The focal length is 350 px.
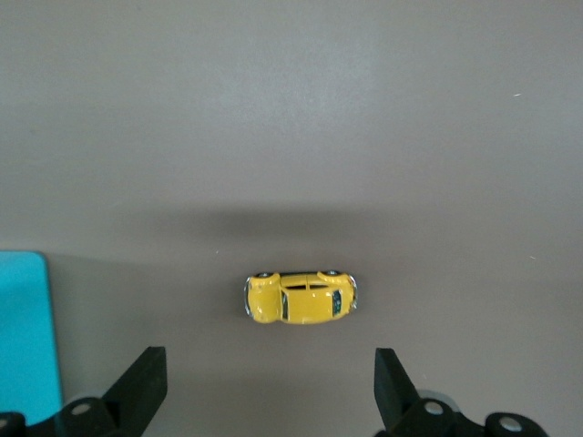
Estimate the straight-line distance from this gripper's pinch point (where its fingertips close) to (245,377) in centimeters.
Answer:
25.0

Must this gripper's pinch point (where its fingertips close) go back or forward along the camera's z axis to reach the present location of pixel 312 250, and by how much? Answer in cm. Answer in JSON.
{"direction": "forward", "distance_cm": 19.5}

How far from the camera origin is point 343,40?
320 mm

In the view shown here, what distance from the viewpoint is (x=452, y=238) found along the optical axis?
35.8 centimetres

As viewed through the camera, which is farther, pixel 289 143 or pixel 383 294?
pixel 383 294

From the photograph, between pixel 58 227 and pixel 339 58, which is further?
pixel 58 227

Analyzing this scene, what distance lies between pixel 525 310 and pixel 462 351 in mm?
80

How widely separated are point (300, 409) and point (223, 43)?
38.7 centimetres

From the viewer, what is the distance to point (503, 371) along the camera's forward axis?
389mm

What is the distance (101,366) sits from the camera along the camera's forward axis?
14.88 inches

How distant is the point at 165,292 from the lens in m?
0.364

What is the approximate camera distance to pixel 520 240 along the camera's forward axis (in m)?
0.360

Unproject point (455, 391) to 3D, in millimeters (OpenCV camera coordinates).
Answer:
(181, 189, 393)

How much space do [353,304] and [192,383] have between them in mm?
197

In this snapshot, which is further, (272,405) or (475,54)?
(272,405)

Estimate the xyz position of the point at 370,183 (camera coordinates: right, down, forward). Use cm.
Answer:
(7.4, -3.8, 34.6)

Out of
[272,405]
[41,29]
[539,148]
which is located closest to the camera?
[41,29]

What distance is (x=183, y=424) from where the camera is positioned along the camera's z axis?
39.5cm

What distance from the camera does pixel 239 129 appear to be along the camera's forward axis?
13.15 inches

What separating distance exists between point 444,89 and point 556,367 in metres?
0.328

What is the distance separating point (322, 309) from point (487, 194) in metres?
0.200

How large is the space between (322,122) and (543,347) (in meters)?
0.342

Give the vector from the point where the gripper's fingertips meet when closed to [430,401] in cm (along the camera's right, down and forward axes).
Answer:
(5.2, -0.7, -5.7)

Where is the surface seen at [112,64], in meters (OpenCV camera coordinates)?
(-0.167, -0.145, 0.321)

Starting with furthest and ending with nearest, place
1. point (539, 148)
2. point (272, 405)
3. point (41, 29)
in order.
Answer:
1. point (272, 405)
2. point (539, 148)
3. point (41, 29)

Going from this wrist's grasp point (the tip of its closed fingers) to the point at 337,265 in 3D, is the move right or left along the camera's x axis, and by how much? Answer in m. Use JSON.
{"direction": "right", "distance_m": 0.055}

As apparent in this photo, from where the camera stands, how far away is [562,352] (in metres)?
0.386
